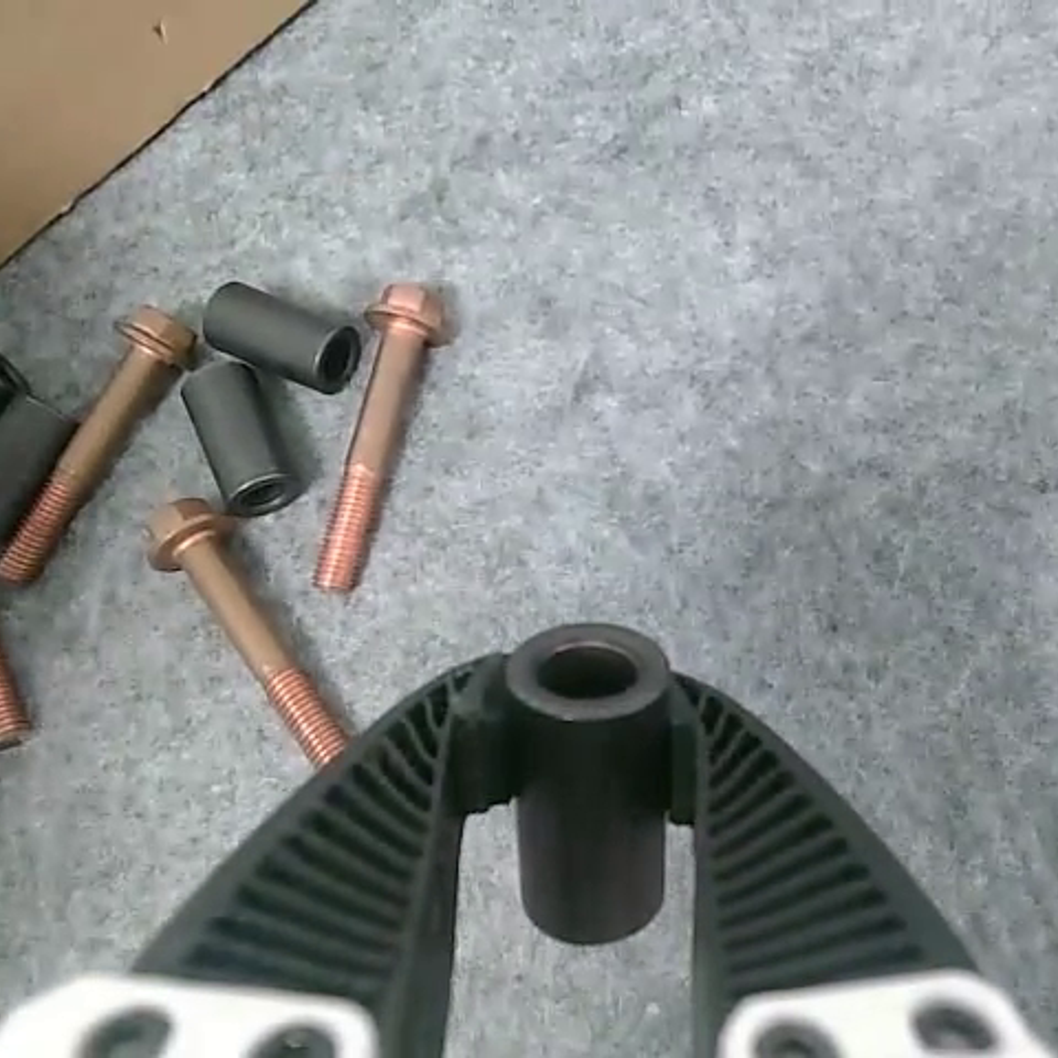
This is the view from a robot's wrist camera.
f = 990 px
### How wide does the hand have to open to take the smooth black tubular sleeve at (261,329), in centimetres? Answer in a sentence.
The real-world width of the smooth black tubular sleeve at (261,329) is close to 1.7 centimetres.

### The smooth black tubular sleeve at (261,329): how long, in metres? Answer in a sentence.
Measured along its longest side, the smooth black tubular sleeve at (261,329) is about 0.038 metres.

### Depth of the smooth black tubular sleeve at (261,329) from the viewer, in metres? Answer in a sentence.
The estimated depth of the smooth black tubular sleeve at (261,329) from the camera is 0.242 metres.

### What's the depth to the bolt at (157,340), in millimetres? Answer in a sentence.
Relative to the camera, the bolt at (157,340) sits at a depth of 246 millimetres.

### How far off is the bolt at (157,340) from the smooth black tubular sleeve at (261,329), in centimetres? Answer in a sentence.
The smooth black tubular sleeve at (261,329) and the bolt at (157,340) sit about 2.8 centimetres from each other.

